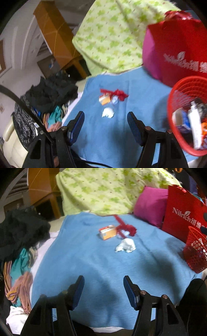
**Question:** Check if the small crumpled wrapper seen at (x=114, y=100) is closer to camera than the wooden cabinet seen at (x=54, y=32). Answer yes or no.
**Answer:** yes

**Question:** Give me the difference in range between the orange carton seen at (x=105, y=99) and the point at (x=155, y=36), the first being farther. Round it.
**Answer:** 29 centimetres

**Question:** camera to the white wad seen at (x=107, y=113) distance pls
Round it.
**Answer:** 40 centimetres

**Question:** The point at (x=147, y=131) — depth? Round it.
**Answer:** 7 centimetres

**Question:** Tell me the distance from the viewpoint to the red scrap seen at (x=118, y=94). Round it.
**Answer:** 45 centimetres

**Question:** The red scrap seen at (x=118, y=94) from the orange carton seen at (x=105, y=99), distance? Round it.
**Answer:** 10 centimetres

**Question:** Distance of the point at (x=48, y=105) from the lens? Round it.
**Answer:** 67 centimetres

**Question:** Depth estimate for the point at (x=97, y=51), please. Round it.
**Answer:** 103 centimetres

